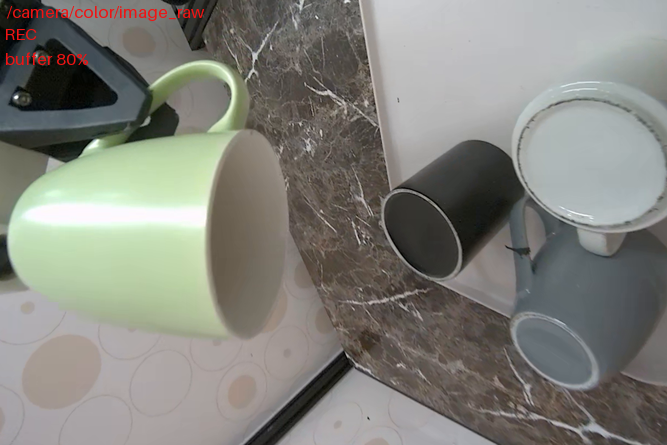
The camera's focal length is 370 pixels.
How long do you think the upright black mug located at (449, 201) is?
roughly 12.2 cm
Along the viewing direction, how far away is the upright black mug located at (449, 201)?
roughly 27.3 cm
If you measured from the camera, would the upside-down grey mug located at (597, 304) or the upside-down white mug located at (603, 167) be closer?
the upside-down white mug
